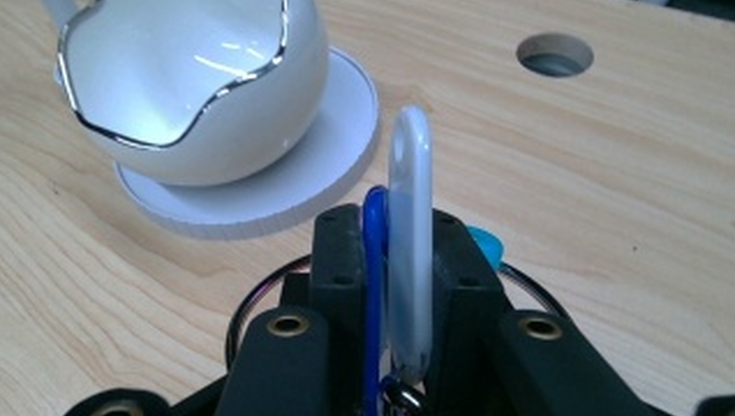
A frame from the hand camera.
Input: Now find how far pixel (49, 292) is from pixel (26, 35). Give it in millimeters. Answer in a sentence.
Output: In the real scene, pixel (26, 35) and pixel (49, 292) are separated by 279 mm, point to point.
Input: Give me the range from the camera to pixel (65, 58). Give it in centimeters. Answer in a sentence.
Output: Pixel (65, 58) lies at roughly 25.1 cm from the camera.
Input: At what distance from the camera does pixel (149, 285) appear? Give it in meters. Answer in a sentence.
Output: The camera is separated from pixel (149, 285) by 0.261 m.
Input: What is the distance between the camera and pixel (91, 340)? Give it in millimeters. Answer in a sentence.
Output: Along the camera's viewing axis, pixel (91, 340) is 244 mm out.
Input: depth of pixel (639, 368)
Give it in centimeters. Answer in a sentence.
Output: The depth of pixel (639, 368) is 21.9 cm.
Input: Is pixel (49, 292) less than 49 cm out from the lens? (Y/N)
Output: Y
